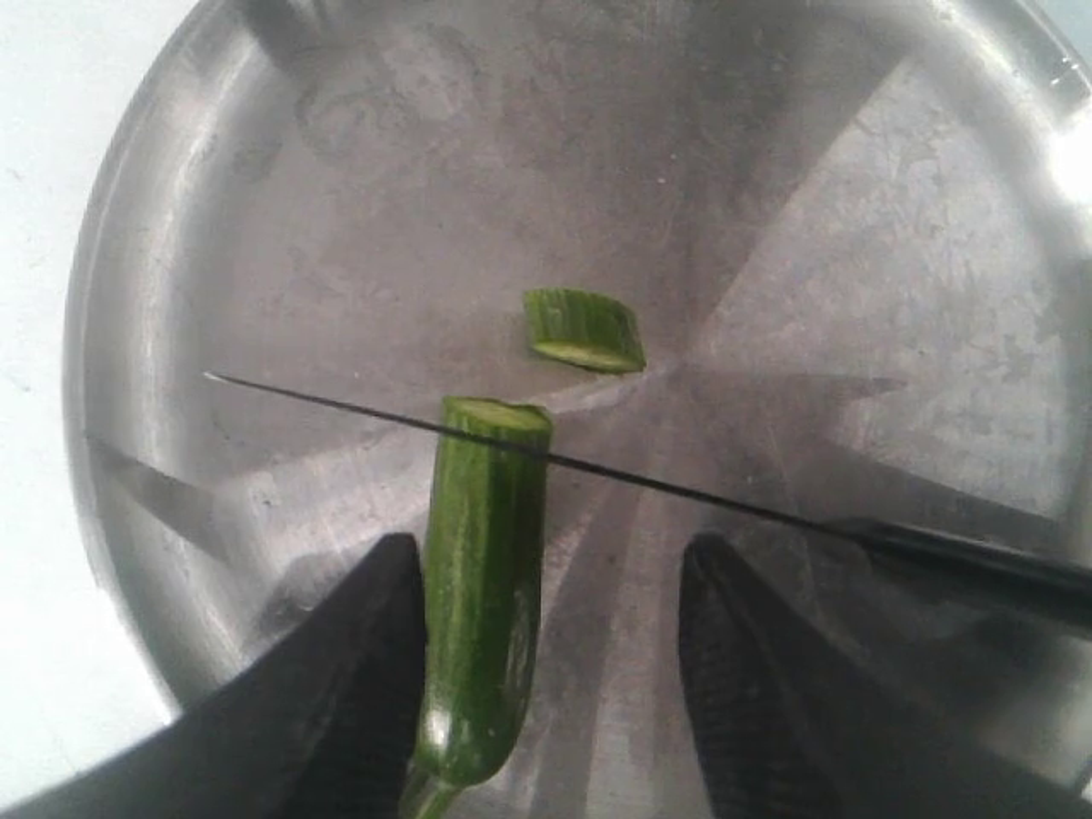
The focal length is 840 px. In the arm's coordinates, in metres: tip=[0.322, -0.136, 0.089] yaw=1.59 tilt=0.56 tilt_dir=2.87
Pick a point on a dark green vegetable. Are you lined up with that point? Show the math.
Dark green vegetable: at (482, 598)
Going straight down, the gripper lands at: (504, 571)
Offset right in the image: about -0.004 m
Offset up in the image: about -0.005 m
Image right, in the arm's axes = (cos(yaw), sin(yaw)) = (cos(1.59), sin(1.59)) = (-0.019, 1.000)
Image up, in the arm's axes = (-sin(yaw), cos(yaw)) = (-1.000, -0.019)
Move = offset right * image right + offset up * image up = -0.004 * (-0.019, 1.000) + (-0.005) * (-1.000, -0.019) = (0.005, -0.004) m
Target = tip + move = (0.322, -0.136) + (0.005, -0.004) = (0.327, -0.140) m
Distance to move = sqrt(0.005^2 + (-0.004)^2) = 0.006 m
Lined up (within 0.02 m)? 0.006 < 0.02, so yes
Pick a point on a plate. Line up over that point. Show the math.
Plate: at (888, 256)
Going straight down, the gripper lands at: (504, 571)
Offset right in the image: about 0.100 m
Offset up in the image: about 0.077 m
Image right, in the arm's axes = (cos(yaw), sin(yaw)) = (cos(1.59), sin(1.59)) = (-0.019, 1.000)
Image up, in the arm's axes = (-sin(yaw), cos(yaw)) = (-1.000, -0.019)
Move = offset right * image right + offset up * image up = 0.100 * (-0.019, 1.000) + 0.077 * (-1.000, -0.019) = (-0.079, 0.099) m
Target = tip + move = (0.322, -0.136) + (-0.079, 0.099) = (0.243, -0.037) m
Distance to move = sqrt((-0.079)^2 + 0.099^2) = 0.127 m
Lined up before moving (within 0.02 m)? 0.127 >= 0.02, so no
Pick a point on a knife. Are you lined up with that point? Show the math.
Knife: at (683, 492)
Going straight down, the gripper lands at: (504, 571)
Offset right in the image: about 0.045 m
Offset up in the image: about 0.016 m
Image right, in the arm's axes = (cos(yaw), sin(yaw)) = (cos(1.59), sin(1.59)) = (-0.019, 1.000)
Image up, in the arm's axes = (-sin(yaw), cos(yaw)) = (-1.000, -0.019)
Move = offset right * image right + offset up * image up = 0.045 * (-0.019, 1.000) + 0.016 * (-1.000, -0.019) = (-0.017, 0.045) m
Target = tip + move = (0.322, -0.136) + (-0.017, 0.045) = (0.305, -0.091) m
Distance to move = sqrt((-0.017)^2 + 0.045^2) = 0.048 m
Lined up (within 0.02 m)? 0.048 >= 0.02, so no
